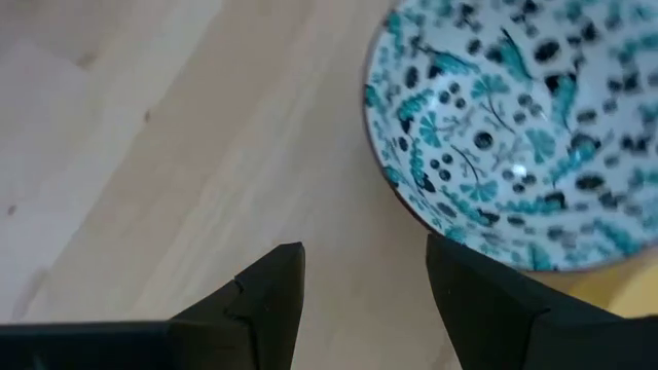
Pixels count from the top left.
How far are the tips of the gripper jaws from the yellow bowl near 632,291? Tell me briefly.
=> That's about 14.2cm.
How far off are the gripper fingertips from the patterned bowl near 524,134? Tell me briefly.
=> That's about 10.7cm.
